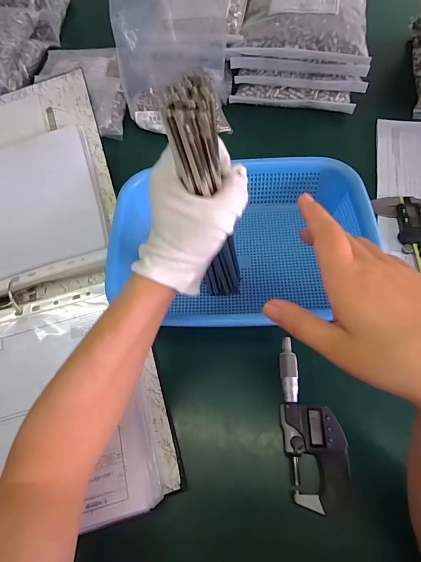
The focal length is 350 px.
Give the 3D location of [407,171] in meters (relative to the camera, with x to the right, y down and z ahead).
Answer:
(0.276, -0.154, 0.485)

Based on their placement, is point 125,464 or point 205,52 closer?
point 125,464

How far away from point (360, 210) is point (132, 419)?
0.330 metres

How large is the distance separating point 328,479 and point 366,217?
0.264 meters

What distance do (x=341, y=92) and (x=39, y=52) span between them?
54.5cm

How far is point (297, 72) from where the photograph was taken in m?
0.507

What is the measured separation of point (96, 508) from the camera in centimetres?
31.7

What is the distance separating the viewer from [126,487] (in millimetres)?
320

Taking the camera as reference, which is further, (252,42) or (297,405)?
(252,42)

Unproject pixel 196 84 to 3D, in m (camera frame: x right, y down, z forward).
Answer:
(-0.008, -0.109, 0.190)

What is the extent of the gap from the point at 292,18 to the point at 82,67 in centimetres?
33.4

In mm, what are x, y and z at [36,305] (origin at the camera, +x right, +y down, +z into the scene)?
(-202, 28, 406)

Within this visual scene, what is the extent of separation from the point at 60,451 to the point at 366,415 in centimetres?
31.2

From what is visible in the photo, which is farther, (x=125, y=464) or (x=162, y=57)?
(x=162, y=57)

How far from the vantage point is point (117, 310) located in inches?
10.63

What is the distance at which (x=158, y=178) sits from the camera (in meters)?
0.247

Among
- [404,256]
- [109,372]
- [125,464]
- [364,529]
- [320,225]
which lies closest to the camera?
[320,225]

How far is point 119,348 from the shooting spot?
26.4 cm

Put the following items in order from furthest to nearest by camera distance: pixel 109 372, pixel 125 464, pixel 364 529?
pixel 364 529 → pixel 125 464 → pixel 109 372

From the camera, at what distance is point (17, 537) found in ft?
0.752

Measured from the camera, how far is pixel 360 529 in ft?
1.220

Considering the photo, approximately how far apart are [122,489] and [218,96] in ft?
1.764

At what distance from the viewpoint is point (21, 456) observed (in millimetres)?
255
